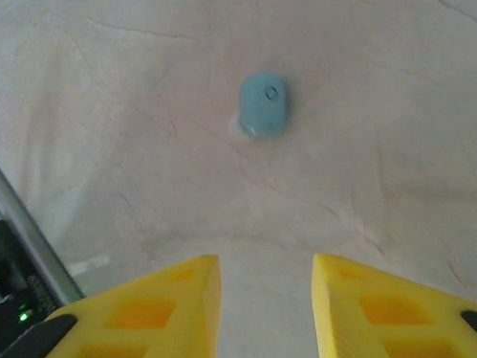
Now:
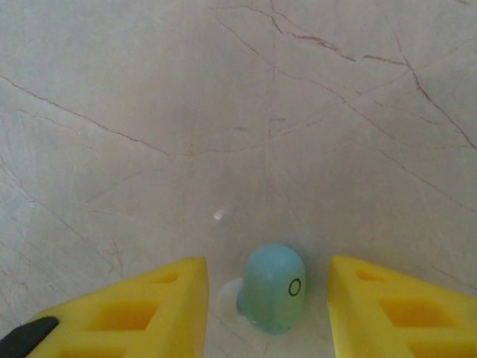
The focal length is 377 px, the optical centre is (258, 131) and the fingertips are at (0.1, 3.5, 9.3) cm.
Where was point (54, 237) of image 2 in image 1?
[134, 125]
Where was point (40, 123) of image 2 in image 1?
[119, 45]
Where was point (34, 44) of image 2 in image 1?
out of view
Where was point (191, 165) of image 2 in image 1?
[210, 40]
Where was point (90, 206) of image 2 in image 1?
[153, 94]
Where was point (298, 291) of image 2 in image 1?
[276, 98]
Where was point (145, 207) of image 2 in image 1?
[185, 82]
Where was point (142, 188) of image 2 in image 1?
[183, 68]
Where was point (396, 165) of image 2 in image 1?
out of view
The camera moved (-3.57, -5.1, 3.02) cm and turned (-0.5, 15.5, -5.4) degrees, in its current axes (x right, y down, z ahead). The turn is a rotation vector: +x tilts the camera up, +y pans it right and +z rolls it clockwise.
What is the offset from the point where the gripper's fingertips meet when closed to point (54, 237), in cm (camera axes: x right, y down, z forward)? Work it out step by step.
In image 1: (134, 125)
Lens distortion: small
Corrected for the turn = (134, 125) rotated by (0.5, -15.5, 5.4) degrees = (8, 102)
Shift in y = 102 - 237 = -135 px
Pixels from centre = 102 - 131 = -29 px
Depth = (focal length · move down - pixels from centre · move ahead) / shift = (377 · (-5.1) - (-29) · 3.02) / (-135) = (-1922.7 - (-87.58)) / (-135) = -1835.12 / (-135) = 13.6 cm
Right of the camera ≈ -7.5 cm
Down from the camera ≈ 3.9 cm
Offset = (right, down, depth) - fingertips = (-7.5, 3.9, 13.6) - (0.1, 3.5, 9.3) = (-7.6, 0.4, 4.3) cm
Would closing now pinch that exact spot? no
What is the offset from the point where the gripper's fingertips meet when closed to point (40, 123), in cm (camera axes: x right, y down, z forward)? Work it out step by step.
In image 1: (119, 45)
Lens distortion: small
Corrected for the turn = (119, 45) rotated by (0.5, -15.5, 5.4) degrees = (-3, 8)
Shift in y = 8 - 123 = -115 px
Pixels from centre = 8 - 131 = -123 px
Depth = (focal length · move down - pixels from centre · move ahead) / shift = (377 · (-5.1) - (-123) · 3.02) / (-115) = (-1922.7 - (-371.46)) / (-115) = -1551.24 / (-115) = 13.5 cm
Right of the camera = (x - centre x) · depth / focal length = (40 - 258) · 13.5 / 377 = -7.8 cm
Down from the camera = (y - centre y) · depth / focal length = (123 - 131) · 13.5 / 377 = -0.3 cm
Offset = (right, down, depth) - fingertips = (-7.8, -0.3, 13.5) - (0.1, 3.5, 9.3) = (-7.9, -3.8, 4.2) cm
Would closing now pinch that exact spot? no
